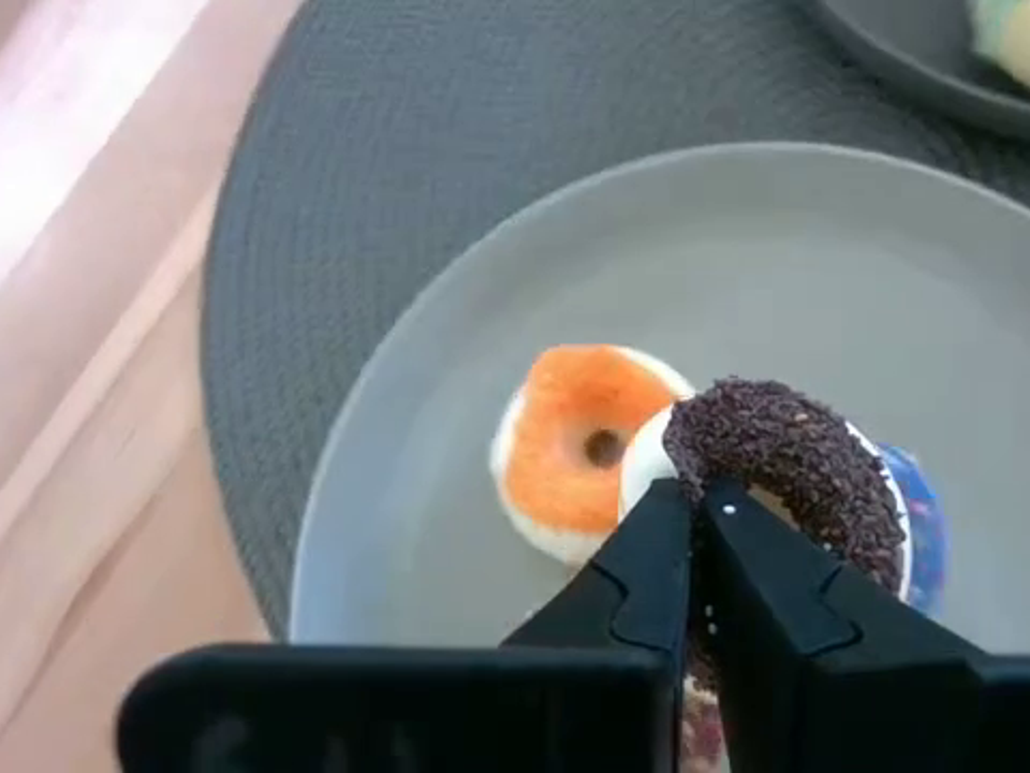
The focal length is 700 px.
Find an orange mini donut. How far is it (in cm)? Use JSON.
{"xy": [593, 389], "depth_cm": 15.7}
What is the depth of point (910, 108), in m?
0.190
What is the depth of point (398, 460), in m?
0.167
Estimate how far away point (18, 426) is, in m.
0.210
